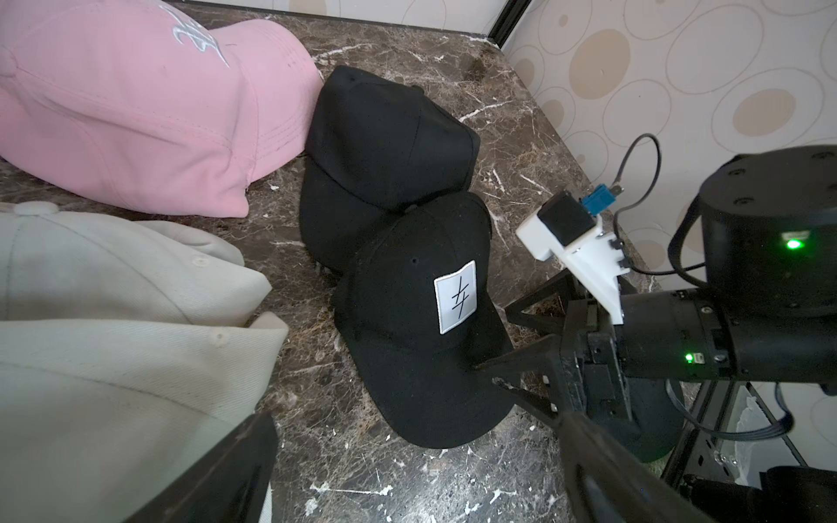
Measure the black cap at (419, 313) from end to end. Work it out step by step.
Physical size ≈ 19.1 cm
Opposite edges: (403, 216), (442, 447)
Size in pixels = sqrt((442 - 403)^2 + (447 - 216)^2) = 234 px
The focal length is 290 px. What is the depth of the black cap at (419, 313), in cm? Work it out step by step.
Depth = focal length * physical size / size in pixels = 290 * 19.1 / 234 = 23.7 cm
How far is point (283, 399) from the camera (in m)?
0.23
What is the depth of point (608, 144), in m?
0.58
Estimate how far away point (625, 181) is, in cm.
57.5
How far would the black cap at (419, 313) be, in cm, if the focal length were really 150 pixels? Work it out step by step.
Depth = focal length * physical size / size in pixels = 150 * 19.1 / 234 = 12.2 cm
